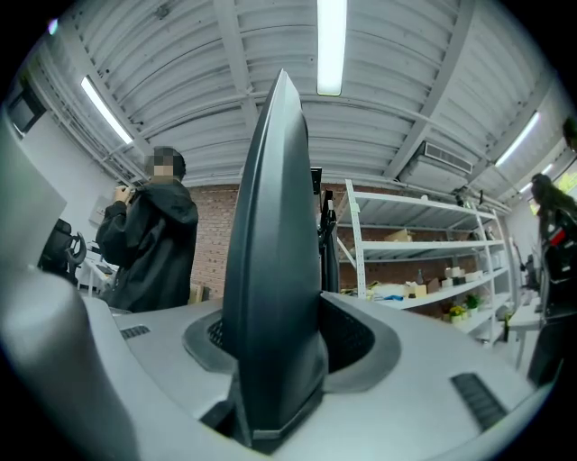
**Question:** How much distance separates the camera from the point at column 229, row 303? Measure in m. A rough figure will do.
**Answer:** ~0.06 metres

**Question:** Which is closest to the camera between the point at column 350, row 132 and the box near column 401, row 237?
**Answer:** the box near column 401, row 237

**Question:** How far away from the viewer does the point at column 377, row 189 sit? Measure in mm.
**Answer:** ~1836 millimetres

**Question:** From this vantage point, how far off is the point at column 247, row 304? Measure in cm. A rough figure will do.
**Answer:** ~6 centimetres

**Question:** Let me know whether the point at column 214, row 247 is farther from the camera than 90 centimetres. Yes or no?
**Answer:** yes

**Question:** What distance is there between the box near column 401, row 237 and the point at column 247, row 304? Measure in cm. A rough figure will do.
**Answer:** ~145 centimetres

